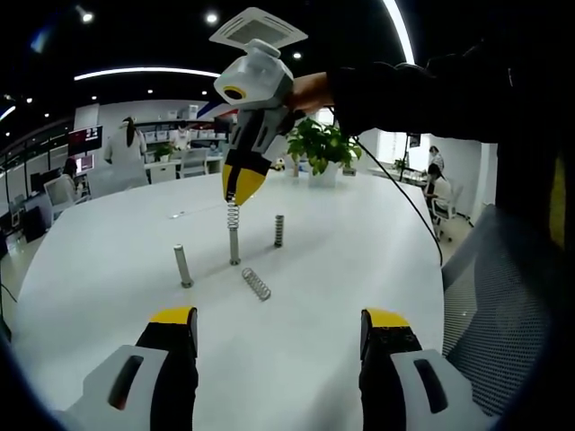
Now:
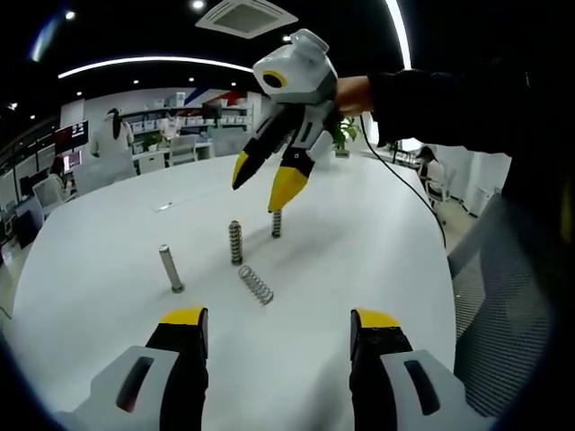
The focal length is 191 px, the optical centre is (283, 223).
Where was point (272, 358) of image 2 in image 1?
[267, 348]
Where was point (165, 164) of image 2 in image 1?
[176, 175]
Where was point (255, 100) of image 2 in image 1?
hidden
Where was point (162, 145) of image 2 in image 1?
[173, 156]
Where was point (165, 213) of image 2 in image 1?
[177, 220]
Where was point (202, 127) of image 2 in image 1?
[213, 140]
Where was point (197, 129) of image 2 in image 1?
[208, 143]
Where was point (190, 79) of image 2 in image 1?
[203, 92]
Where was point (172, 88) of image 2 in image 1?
[186, 100]
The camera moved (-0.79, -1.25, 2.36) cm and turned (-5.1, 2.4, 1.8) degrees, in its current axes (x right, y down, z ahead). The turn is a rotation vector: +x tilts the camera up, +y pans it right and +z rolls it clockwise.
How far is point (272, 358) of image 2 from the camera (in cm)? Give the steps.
Same point in image 1: (267, 348)
Lens distortion: too large to triangulate
Estimated depth: about 12.7 cm
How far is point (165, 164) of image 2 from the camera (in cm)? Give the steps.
Same point in image 1: (176, 175)
Lens distortion: too large to triangulate
Estimated depth: about 236.1 cm
